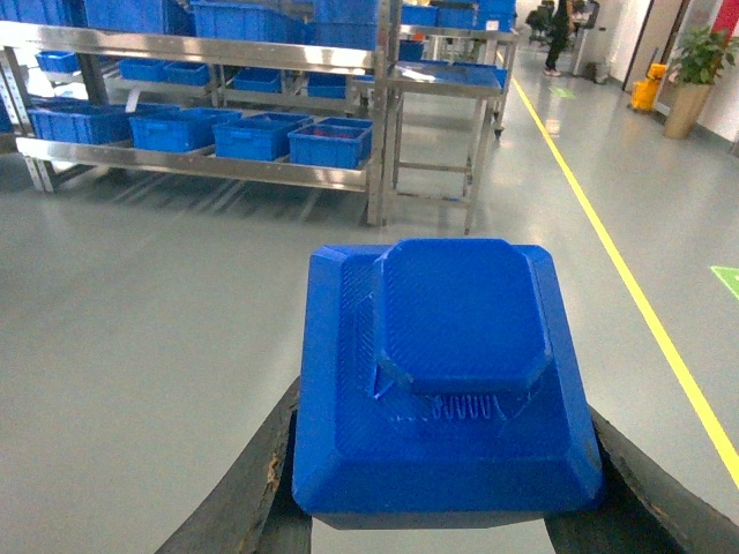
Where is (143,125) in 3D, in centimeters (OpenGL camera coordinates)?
(-117.8, 81.7, -231.7)

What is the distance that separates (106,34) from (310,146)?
964mm

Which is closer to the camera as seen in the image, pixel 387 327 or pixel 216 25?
pixel 387 327

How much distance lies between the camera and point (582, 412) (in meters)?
0.071

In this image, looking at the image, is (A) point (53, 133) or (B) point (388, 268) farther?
(A) point (53, 133)

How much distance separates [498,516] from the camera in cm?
7.3

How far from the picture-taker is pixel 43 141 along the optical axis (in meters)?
2.346

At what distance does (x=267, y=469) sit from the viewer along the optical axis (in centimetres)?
6.7

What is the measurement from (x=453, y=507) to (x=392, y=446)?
0.015 meters

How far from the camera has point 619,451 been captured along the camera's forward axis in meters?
0.072

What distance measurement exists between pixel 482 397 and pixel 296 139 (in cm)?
228.0

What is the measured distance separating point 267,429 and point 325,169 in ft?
7.396

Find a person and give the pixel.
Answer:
(559, 36)

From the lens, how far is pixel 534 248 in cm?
8.5

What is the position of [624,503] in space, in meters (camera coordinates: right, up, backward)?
(0.035, -0.031, -0.066)

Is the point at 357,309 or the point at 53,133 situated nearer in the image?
the point at 357,309

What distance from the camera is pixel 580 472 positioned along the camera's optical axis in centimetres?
6.8

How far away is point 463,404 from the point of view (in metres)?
0.067
